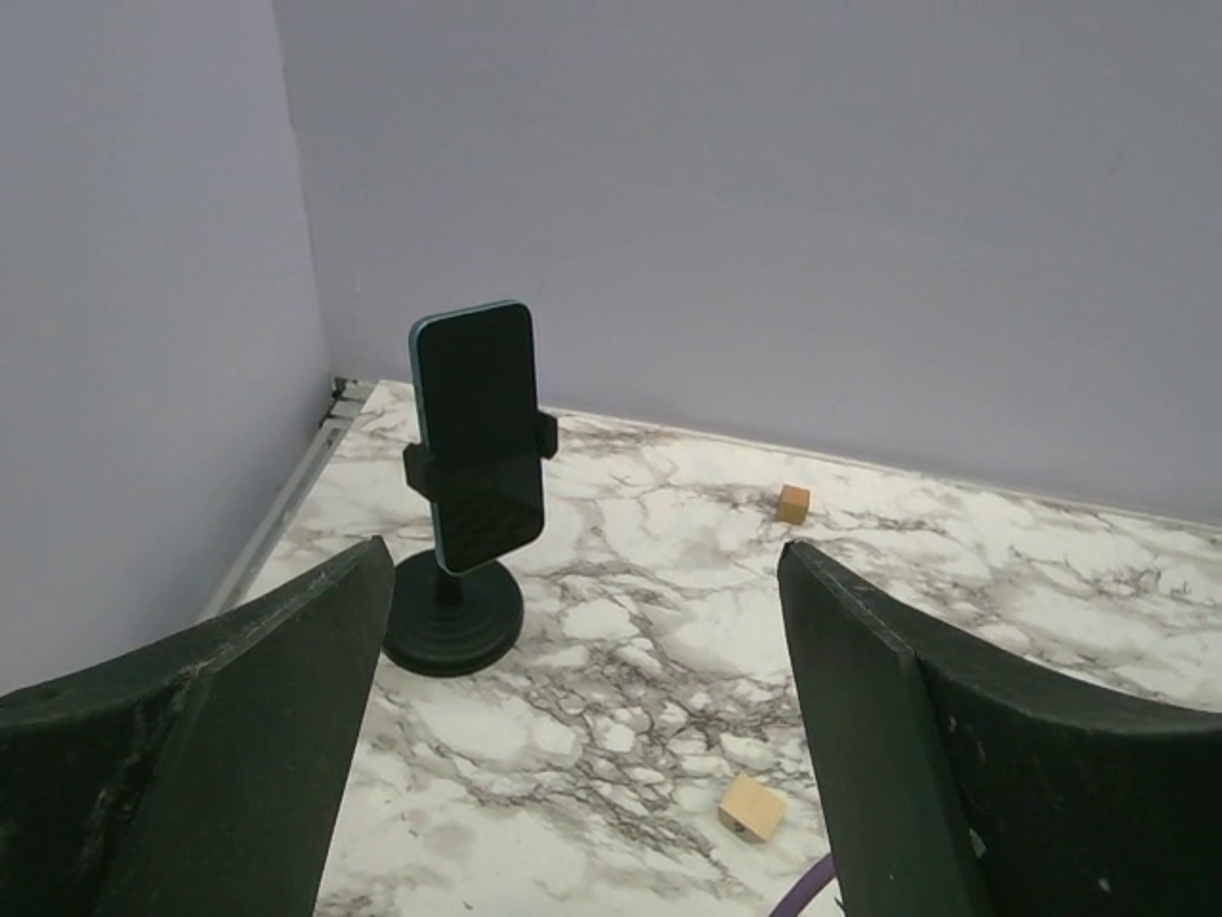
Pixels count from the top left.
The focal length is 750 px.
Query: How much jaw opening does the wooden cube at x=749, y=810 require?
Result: About 3.5 cm
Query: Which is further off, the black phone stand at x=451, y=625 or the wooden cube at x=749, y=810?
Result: The black phone stand
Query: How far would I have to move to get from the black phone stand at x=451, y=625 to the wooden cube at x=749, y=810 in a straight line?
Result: About 23.9 cm
